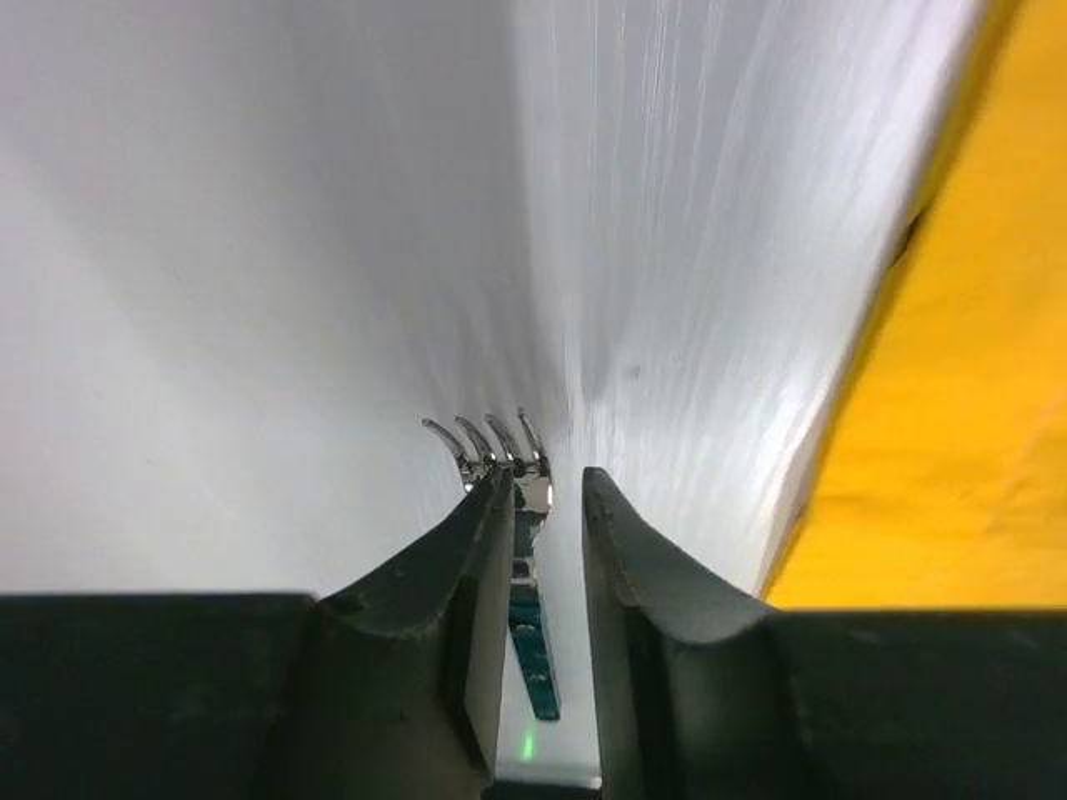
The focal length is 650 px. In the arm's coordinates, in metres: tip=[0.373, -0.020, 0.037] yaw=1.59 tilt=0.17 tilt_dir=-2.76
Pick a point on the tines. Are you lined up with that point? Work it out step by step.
Tines: at (484, 442)
Where the gripper would land: (551, 424)
Error right in the image ≈ -0.017 m
Error up in the image ≈ -0.007 m
Image right, in the arm's axes = (cos(yaw), sin(yaw)) = (cos(1.59), sin(1.59)) = (-0.019, 1.000)
Image up, in the arm's axes = (-sin(yaw), cos(yaw)) = (-1.000, -0.019)
Move = error right × image right + error up × image up = -0.017 × (-0.019, 1.000) + (-0.007) × (-1.000, -0.019) = (0.007, -0.017) m
Target = tip + move = (0.373, -0.020) + (0.007, -0.017) = (0.380, -0.037) m
Length of the move = √(0.007² + (-0.017)²) = 0.018 m
Lined up (within 0.02 m)? 0.018 < 0.02, so yes
